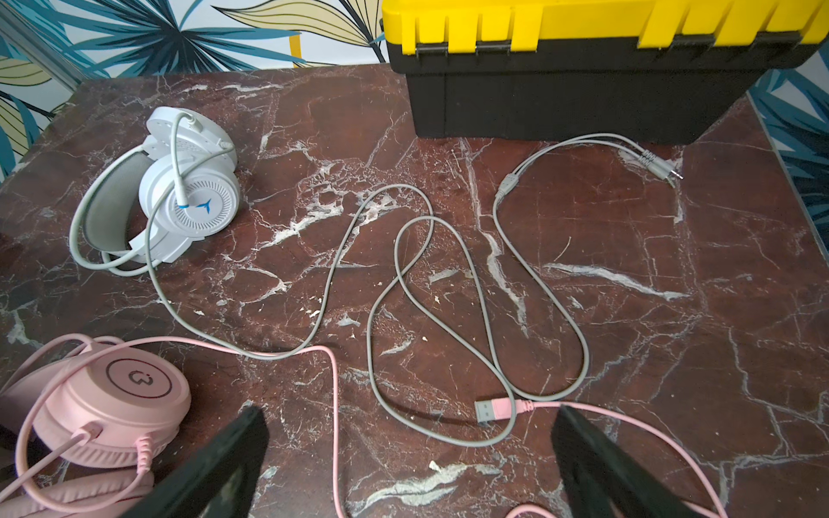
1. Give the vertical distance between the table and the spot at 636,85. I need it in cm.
approx. 8.1 cm
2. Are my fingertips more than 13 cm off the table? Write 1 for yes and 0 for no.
1
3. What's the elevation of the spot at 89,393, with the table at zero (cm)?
approx. 9.3 cm
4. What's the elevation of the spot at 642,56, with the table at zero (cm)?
approx. 11.6 cm
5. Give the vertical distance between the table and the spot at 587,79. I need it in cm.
approx. 8.9 cm
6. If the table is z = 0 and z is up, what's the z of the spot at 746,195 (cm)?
approx. 0.0 cm
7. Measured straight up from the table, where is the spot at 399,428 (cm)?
approx. 0.0 cm
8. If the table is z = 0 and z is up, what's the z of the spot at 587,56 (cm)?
approx. 11.7 cm
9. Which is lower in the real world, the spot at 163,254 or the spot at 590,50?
the spot at 163,254
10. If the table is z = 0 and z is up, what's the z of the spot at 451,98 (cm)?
approx. 6.5 cm
